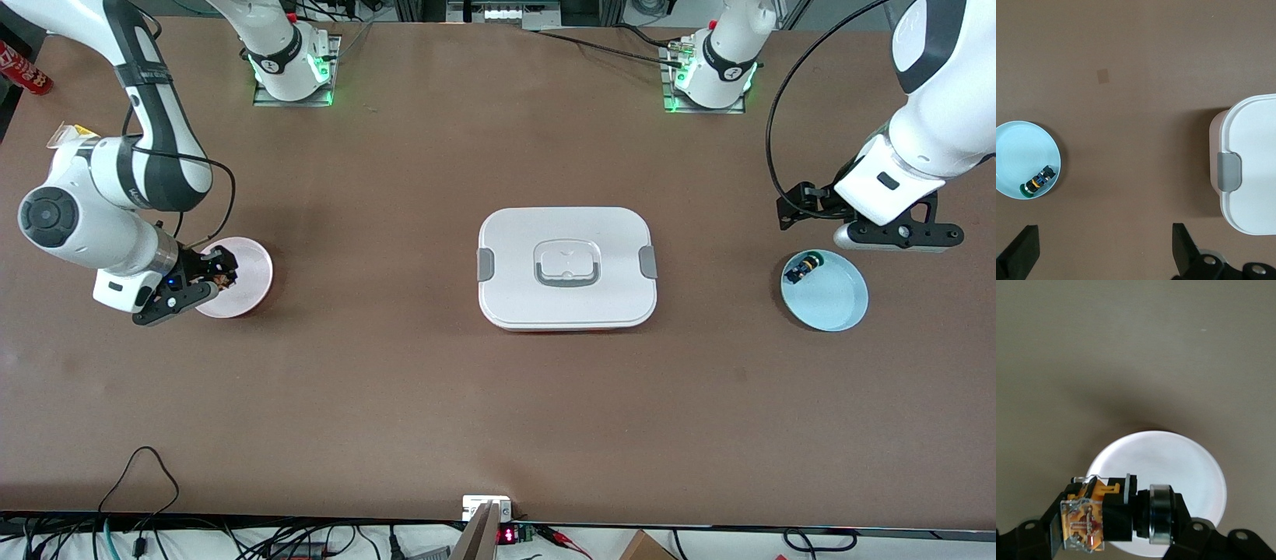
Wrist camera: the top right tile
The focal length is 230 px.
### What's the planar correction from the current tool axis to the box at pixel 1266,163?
In the wrist camera view, aligning the jaws with the box at pixel 1266,163 takes a move of 24.0 centimeters to the right and 1.1 centimeters up.

